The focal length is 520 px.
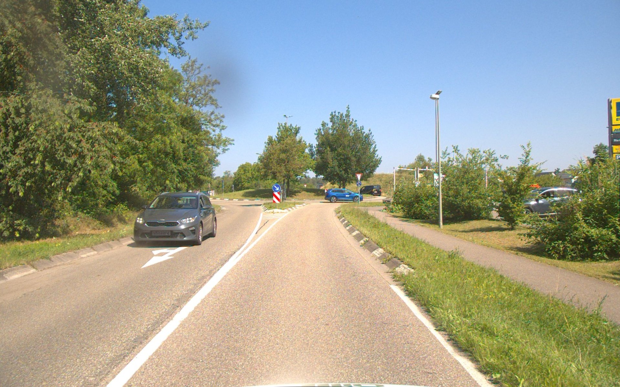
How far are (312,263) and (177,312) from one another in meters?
4.71

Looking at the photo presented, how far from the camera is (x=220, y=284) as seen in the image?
27.5 feet

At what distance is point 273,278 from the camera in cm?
900

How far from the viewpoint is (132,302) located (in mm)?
7083

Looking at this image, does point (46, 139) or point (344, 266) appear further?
point (46, 139)

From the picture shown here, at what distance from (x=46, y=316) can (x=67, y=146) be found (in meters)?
10.1

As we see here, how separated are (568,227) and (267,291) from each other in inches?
390

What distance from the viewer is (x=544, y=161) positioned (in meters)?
21.7

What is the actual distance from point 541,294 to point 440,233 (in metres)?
13.3

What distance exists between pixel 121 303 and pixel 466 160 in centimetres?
2482

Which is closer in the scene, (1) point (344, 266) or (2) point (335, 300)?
(2) point (335, 300)

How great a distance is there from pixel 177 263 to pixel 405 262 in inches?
184

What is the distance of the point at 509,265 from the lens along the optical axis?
11696 millimetres

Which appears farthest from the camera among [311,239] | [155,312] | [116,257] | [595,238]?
[311,239]

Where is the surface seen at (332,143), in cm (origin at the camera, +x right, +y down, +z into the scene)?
(242, -614, 7094)

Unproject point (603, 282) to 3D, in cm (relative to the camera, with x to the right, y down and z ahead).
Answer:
(531, 161, 961)

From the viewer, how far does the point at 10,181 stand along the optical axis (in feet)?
48.4

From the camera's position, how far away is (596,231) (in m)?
13.4

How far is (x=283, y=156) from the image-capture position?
2012 inches

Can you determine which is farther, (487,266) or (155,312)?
(487,266)

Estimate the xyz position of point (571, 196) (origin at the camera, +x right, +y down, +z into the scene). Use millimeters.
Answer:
(6551, 158, 13328)

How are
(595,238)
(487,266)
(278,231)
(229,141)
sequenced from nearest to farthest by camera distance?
(487,266)
(595,238)
(278,231)
(229,141)

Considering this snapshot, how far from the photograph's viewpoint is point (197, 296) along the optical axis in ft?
24.5
